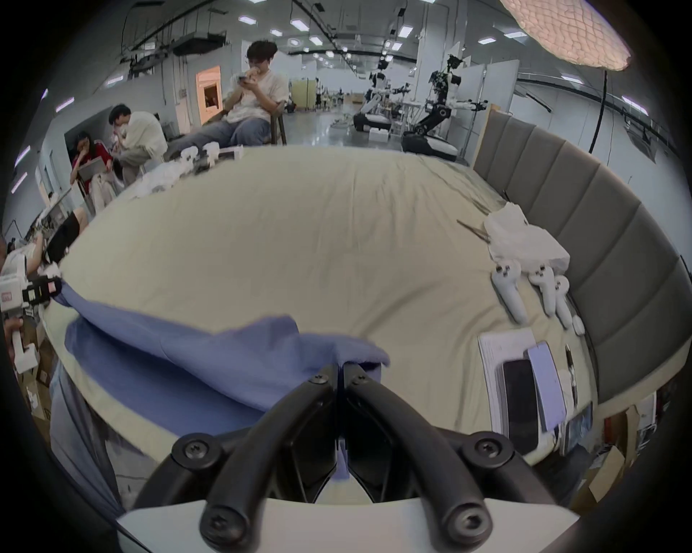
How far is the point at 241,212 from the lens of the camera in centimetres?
43.7

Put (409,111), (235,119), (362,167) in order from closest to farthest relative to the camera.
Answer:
(362,167), (235,119), (409,111)

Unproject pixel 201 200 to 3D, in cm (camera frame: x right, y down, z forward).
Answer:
(-43.0, -22.8, 48.2)

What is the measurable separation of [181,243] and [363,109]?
13.514 ft

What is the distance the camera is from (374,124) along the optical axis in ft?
9.853

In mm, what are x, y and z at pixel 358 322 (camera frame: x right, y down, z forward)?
(17, 63, 282)

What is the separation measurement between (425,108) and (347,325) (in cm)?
278.5

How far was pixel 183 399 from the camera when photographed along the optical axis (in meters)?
0.176

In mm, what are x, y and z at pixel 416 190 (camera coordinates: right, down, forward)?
(216, -266, 567)

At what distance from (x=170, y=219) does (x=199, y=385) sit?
18.90 inches

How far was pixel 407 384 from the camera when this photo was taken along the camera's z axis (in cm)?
22.8

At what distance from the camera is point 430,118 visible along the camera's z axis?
1.826 meters

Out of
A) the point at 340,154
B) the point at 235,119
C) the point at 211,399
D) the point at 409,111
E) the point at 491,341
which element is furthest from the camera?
the point at 409,111

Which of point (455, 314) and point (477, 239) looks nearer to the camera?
point (455, 314)

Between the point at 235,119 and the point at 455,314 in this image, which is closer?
the point at 455,314

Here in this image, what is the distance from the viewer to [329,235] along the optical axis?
1.301 ft

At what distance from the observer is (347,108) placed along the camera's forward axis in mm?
5028

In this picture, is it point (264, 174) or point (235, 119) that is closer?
point (264, 174)

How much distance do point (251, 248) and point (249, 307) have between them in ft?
0.434

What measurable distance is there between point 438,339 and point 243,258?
354 millimetres

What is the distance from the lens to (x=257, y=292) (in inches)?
11.82

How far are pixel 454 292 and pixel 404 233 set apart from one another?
165mm

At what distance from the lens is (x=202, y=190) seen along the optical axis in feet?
1.727
